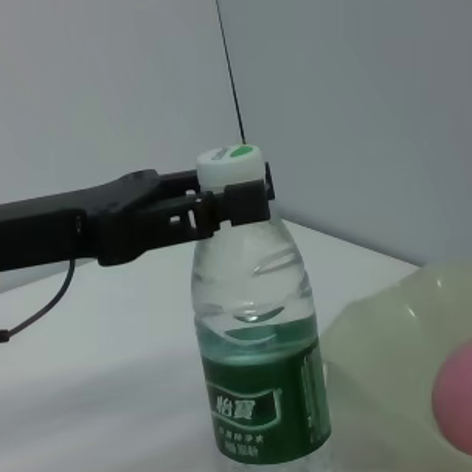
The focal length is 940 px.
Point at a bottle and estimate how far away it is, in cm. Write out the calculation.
Position in the image: (250, 286)
Edges: (204, 375), (320, 357)
Apparent size = sqrt((320 - 204)**2 + (375 - 357)**2) = 117 px
True size ~ 5.6 cm
Depth = focal length * true size / apparent size = 940 * 5.6 / 117 = 45.0 cm
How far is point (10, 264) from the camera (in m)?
0.452
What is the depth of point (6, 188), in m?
0.843
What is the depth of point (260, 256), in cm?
43.4
